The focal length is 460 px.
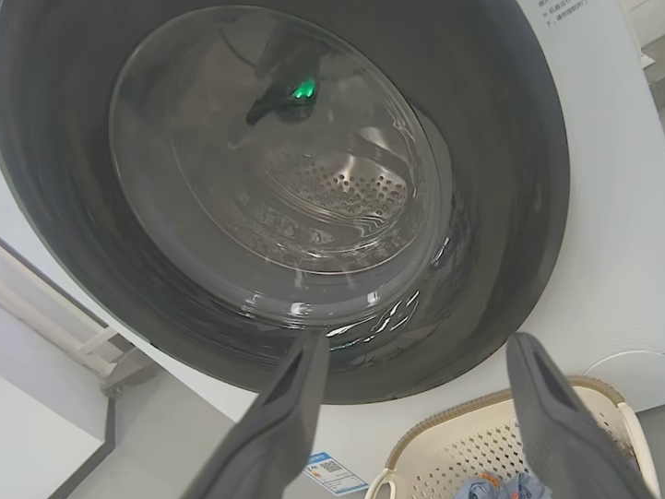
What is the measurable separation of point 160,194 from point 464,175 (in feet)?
0.992

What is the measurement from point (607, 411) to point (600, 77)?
1.073 feet

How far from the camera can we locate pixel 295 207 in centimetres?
50.2

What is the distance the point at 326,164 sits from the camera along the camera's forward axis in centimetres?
46.5

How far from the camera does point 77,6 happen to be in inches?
13.99

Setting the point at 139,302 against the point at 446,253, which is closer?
the point at 446,253

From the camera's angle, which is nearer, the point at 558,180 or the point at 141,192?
the point at 558,180

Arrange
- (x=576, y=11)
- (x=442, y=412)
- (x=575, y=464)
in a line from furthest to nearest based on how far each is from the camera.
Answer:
(x=442, y=412)
(x=576, y=11)
(x=575, y=464)

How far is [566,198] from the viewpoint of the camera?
32.2 cm

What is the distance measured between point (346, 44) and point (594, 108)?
0.190 m

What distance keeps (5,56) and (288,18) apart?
0.212m

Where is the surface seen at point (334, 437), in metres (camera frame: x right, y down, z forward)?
(-0.001, 0.265, 0.621)

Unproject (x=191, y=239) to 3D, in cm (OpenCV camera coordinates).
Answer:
(-14.8, -0.9, 51.6)

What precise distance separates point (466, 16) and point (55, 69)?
30.8 cm

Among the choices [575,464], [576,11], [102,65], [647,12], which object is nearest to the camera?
[575,464]

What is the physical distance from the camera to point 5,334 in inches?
67.02

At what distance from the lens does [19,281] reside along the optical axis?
1882 mm

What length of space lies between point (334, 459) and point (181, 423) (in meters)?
0.896

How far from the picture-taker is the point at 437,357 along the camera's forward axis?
1.445 ft

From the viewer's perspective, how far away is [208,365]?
54.3 cm

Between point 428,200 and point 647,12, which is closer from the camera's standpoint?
point 428,200

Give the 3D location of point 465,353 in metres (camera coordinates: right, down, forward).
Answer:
(0.129, 0.102, 0.426)

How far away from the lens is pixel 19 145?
0.428 m
